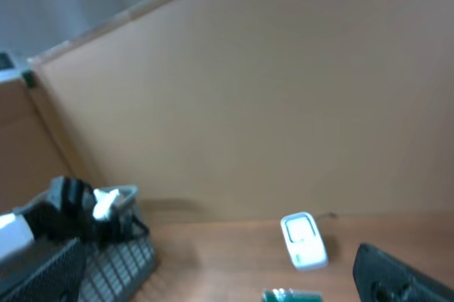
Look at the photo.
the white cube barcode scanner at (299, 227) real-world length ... 15.0 centimetres.
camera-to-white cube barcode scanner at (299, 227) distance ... 77.4 centimetres.
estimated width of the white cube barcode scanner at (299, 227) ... 9.3 centimetres.
